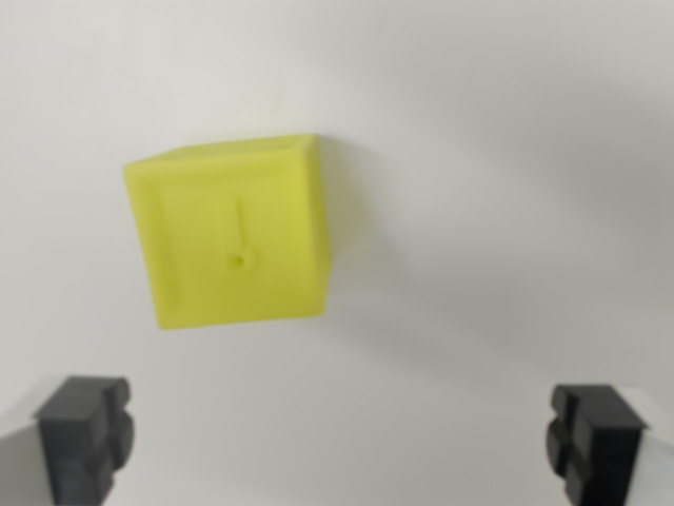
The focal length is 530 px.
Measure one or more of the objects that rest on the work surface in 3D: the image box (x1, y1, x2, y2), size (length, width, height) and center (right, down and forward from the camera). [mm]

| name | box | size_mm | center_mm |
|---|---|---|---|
| yellow cube | [124, 135, 330, 329] | [56, 55, 52] | [-32, -11, 190] |

